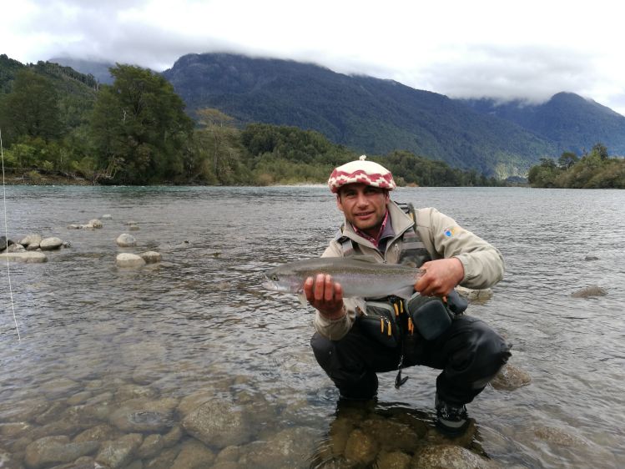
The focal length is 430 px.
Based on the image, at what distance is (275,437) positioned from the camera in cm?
377

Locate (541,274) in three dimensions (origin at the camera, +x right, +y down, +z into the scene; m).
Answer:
(5.62, 0.99, 10.46)

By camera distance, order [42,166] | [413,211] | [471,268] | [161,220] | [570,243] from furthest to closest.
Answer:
[42,166] > [161,220] > [570,243] > [413,211] > [471,268]

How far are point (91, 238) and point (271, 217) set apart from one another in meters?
11.4

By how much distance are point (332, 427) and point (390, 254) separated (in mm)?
1682

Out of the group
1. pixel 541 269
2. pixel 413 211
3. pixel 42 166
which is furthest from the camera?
pixel 42 166

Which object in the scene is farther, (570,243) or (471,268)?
(570,243)

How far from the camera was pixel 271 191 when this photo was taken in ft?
229

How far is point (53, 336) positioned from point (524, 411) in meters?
5.93

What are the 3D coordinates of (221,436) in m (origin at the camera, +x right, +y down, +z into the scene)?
(-0.80, 1.78, 3.76)

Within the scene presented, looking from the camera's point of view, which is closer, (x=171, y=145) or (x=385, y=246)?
(x=385, y=246)

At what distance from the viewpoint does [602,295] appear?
8461 mm

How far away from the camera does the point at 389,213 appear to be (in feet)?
13.1

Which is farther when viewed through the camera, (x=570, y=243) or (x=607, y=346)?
(x=570, y=243)

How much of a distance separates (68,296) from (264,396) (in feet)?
17.2

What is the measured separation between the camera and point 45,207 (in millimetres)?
26859

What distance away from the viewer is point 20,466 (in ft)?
10.8

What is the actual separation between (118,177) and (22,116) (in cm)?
2465

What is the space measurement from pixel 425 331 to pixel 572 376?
2692 millimetres

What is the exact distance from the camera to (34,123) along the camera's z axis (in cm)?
7819

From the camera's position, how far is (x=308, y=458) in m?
3.49

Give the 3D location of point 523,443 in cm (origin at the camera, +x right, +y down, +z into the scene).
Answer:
(182, 180, 367)

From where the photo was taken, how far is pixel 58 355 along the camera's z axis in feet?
17.4
